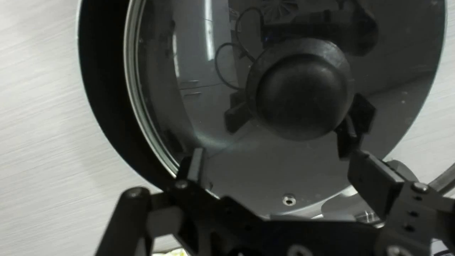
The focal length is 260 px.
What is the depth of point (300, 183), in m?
0.202
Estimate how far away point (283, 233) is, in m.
0.082
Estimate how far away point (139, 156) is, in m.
0.209
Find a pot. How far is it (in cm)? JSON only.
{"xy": [103, 89], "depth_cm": 18.5}
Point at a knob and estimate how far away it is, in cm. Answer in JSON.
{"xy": [302, 96], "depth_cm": 12.7}
